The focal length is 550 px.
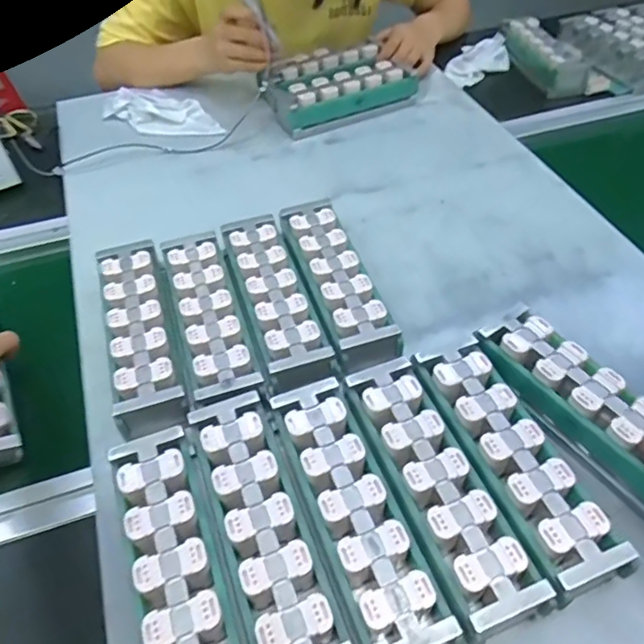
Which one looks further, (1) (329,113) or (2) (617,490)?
(1) (329,113)

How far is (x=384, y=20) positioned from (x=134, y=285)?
90.1 cm

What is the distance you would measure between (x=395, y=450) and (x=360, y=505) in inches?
1.94

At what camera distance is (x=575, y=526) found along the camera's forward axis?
343 mm

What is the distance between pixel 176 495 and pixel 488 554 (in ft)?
0.66

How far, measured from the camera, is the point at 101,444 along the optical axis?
44.1 cm

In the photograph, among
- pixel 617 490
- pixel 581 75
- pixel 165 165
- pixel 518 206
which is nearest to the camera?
pixel 617 490

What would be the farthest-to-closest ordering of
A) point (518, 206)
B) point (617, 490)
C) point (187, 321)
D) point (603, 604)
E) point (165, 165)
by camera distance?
point (165, 165)
point (518, 206)
point (187, 321)
point (617, 490)
point (603, 604)

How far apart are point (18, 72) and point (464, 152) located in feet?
7.25

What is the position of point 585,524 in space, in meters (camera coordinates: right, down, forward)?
(0.165, 0.127, 0.344)

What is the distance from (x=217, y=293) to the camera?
0.48m

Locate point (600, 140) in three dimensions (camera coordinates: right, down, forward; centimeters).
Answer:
(58.5, -38.2, 115.4)

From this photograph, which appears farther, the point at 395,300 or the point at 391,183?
the point at 391,183

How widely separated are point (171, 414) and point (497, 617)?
0.27 metres

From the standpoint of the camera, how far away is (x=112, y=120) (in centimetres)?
77.0

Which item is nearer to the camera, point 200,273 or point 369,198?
point 200,273

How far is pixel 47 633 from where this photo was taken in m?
0.44

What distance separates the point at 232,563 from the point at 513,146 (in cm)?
59.2

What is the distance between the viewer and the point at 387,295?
1.773 feet

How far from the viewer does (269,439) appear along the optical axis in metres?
0.40

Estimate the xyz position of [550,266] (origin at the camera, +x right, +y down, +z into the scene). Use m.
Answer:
(0.231, -0.056, 0.556)

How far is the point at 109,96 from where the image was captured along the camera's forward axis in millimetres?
802

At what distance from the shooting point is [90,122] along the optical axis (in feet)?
2.53
